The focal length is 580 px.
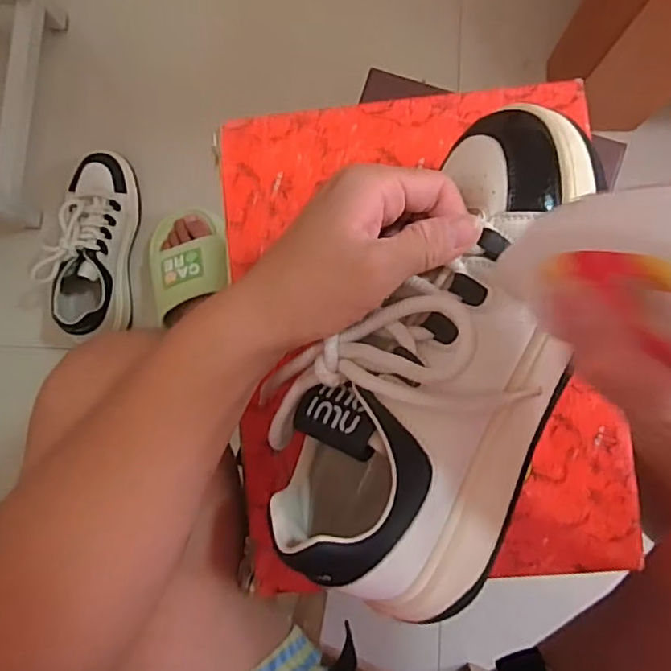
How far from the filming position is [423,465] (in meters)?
0.24

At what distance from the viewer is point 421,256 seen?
242 mm

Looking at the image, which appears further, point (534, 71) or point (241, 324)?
point (534, 71)

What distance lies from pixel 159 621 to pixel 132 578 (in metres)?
0.07

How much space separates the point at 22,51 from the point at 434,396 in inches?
30.67

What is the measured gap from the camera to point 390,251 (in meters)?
0.23

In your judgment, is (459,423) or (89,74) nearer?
(459,423)

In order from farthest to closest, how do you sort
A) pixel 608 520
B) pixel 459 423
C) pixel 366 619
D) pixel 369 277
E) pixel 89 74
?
pixel 89 74
pixel 366 619
pixel 608 520
pixel 459 423
pixel 369 277

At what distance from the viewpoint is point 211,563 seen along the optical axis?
0.33m

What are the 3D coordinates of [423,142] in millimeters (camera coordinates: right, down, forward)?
(54, -118, 351)

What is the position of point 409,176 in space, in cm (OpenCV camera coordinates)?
(3.2, -6.9, 25.0)

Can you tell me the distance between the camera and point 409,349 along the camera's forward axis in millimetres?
248

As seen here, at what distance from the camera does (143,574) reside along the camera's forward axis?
259 millimetres

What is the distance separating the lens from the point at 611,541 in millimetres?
328

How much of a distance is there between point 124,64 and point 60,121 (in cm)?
14.4

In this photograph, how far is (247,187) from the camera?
35.2cm

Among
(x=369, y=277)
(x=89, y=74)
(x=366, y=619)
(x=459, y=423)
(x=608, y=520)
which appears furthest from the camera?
(x=89, y=74)

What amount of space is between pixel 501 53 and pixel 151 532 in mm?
785

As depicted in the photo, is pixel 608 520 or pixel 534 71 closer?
pixel 608 520

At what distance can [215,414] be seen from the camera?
251mm

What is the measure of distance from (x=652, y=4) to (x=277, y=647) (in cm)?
60.2

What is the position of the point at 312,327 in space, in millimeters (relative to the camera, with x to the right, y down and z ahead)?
(-9, -3, 239)

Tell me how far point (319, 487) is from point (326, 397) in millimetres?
65
